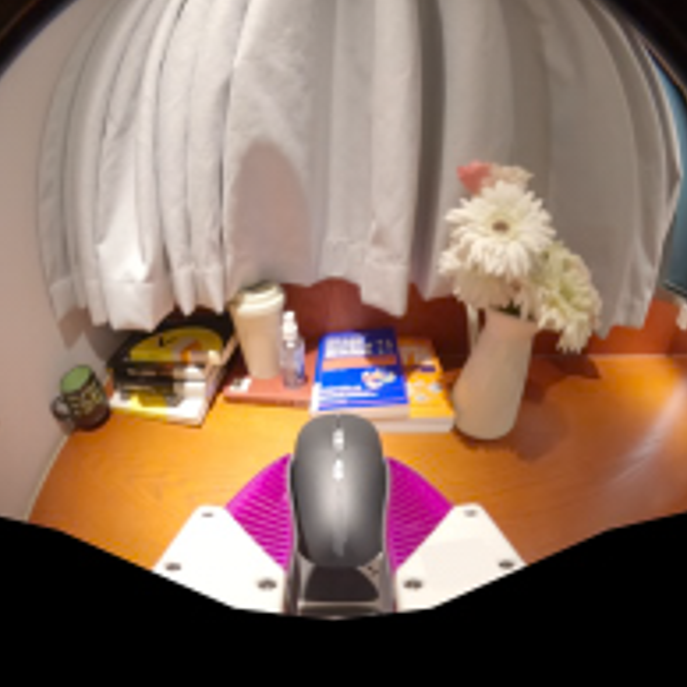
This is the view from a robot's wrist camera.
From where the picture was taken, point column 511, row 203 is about 267 mm away.
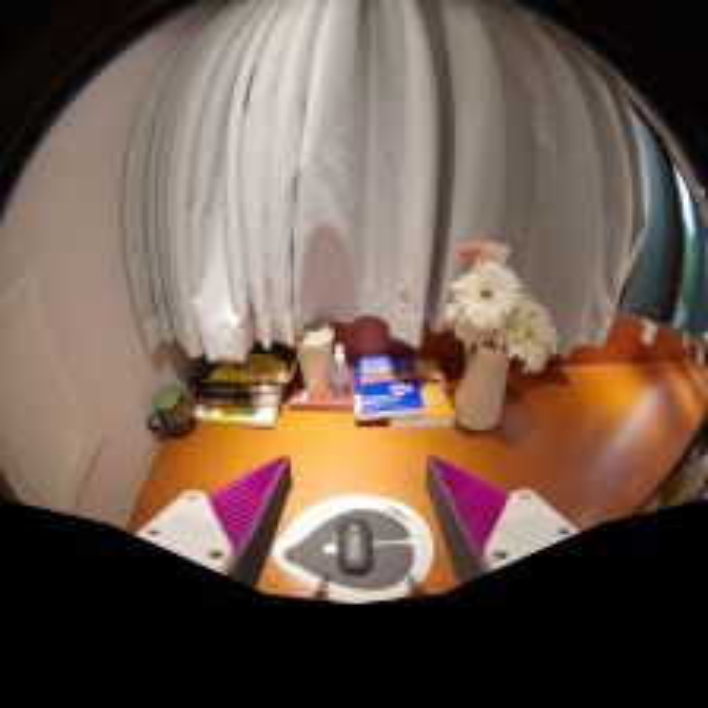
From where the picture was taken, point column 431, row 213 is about 411 mm away.
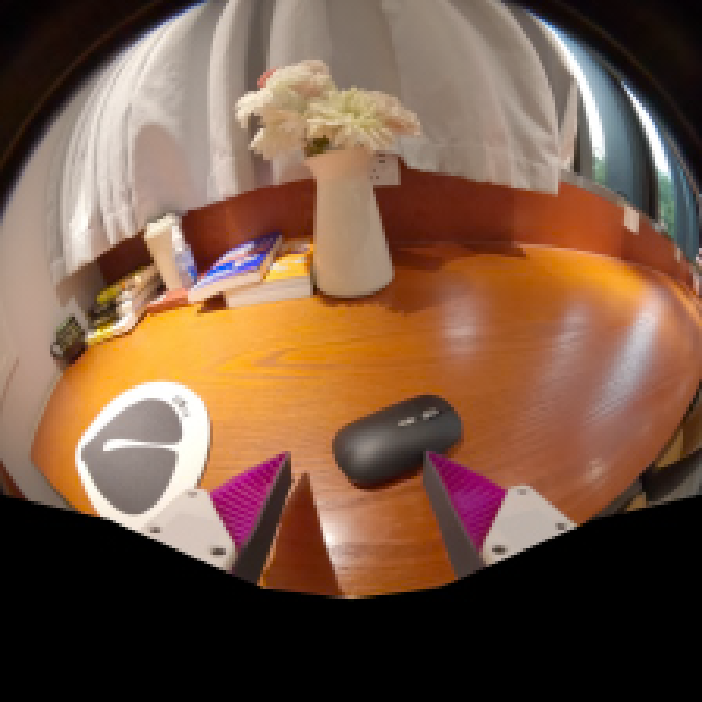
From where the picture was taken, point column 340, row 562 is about 145 mm away.
